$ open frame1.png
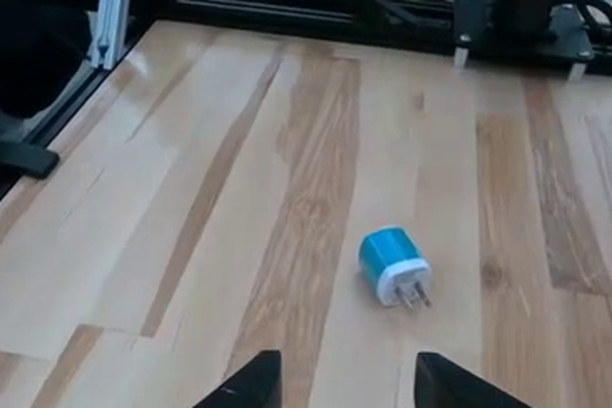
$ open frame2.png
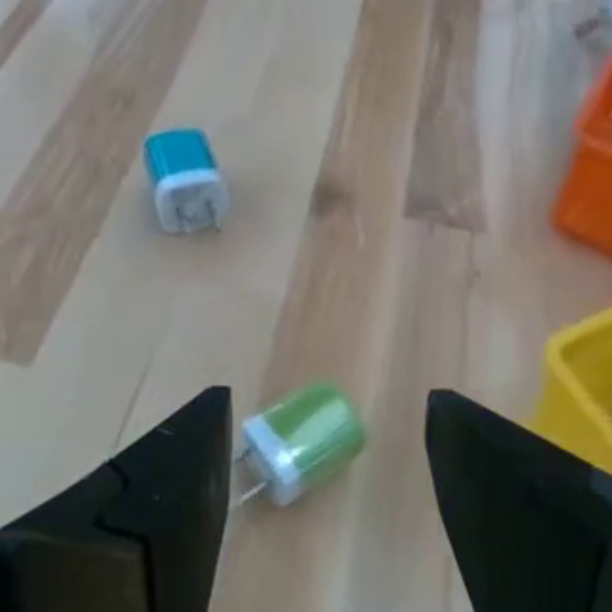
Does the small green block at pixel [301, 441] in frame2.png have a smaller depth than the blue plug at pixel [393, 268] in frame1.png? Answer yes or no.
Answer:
yes
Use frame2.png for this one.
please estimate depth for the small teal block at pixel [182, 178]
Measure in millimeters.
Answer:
251
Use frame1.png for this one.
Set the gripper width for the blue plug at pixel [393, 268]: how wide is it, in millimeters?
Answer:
33
